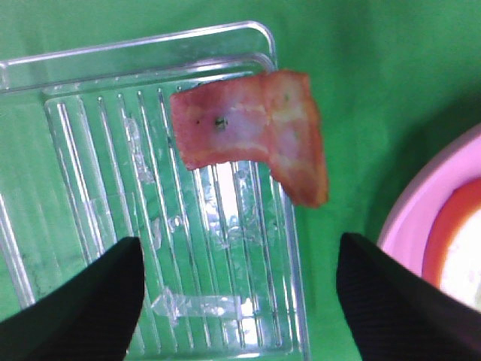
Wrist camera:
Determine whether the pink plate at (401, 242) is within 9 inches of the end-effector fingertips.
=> Yes.
